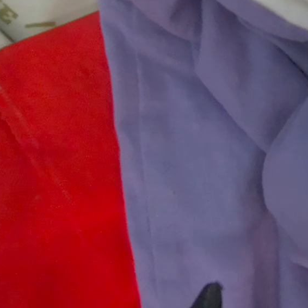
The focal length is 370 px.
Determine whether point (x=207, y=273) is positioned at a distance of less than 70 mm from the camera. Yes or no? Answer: no
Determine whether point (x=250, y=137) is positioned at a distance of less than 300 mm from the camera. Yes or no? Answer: yes
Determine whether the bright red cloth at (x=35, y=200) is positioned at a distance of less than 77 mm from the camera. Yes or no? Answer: no
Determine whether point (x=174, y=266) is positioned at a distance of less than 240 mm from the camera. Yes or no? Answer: yes
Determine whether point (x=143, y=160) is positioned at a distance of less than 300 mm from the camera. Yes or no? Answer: yes
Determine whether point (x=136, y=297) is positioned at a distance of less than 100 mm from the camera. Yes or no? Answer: no
